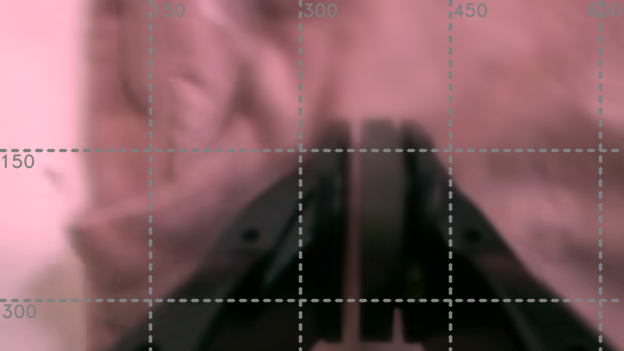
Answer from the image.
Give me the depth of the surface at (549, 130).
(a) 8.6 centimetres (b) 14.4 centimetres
(b) 14.4 centimetres
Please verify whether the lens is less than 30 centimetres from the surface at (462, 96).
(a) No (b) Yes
(b) Yes
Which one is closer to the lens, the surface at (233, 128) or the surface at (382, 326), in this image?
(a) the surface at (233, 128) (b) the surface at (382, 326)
(b) the surface at (382, 326)
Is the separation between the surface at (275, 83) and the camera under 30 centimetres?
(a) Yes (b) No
(a) Yes
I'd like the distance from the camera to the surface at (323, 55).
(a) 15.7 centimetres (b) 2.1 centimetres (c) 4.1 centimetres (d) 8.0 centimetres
(a) 15.7 centimetres
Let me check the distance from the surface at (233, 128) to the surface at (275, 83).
1.8 centimetres
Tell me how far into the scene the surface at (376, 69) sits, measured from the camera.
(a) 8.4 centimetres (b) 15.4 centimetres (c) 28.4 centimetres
(b) 15.4 centimetres
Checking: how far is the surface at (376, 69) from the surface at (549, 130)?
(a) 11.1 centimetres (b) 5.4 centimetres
(b) 5.4 centimetres
